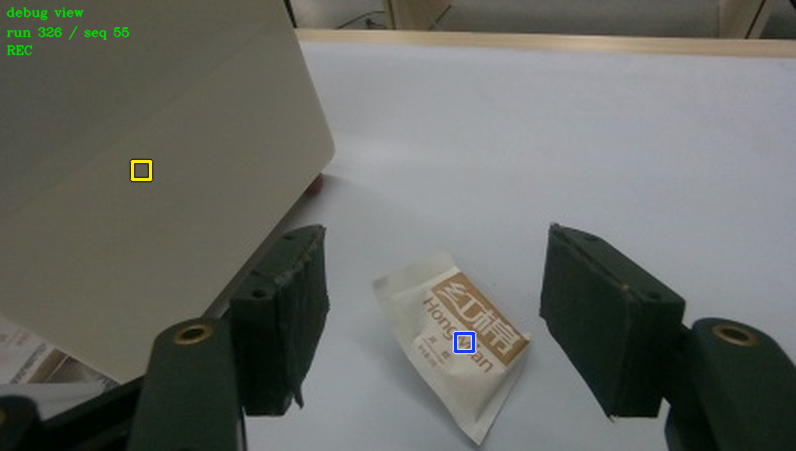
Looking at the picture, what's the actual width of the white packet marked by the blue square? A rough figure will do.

4 cm

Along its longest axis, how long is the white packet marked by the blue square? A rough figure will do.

6 cm

